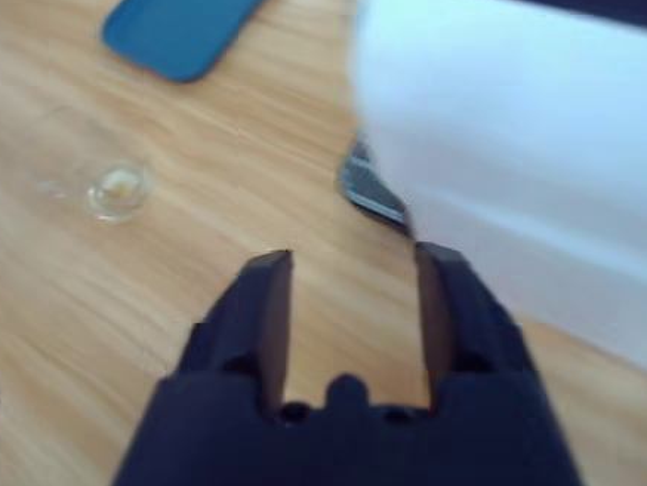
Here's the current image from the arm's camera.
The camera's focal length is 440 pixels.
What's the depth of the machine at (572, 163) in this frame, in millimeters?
About 144 millimeters.
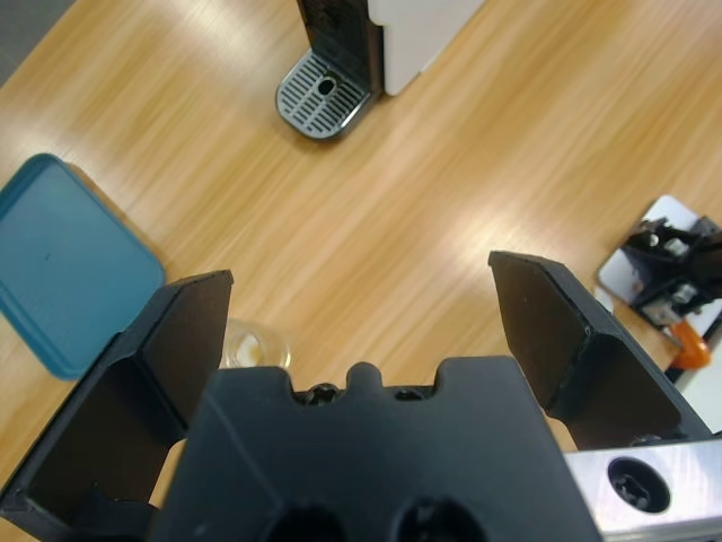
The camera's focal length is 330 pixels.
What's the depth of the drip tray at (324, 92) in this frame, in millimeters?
About 340 millimeters.
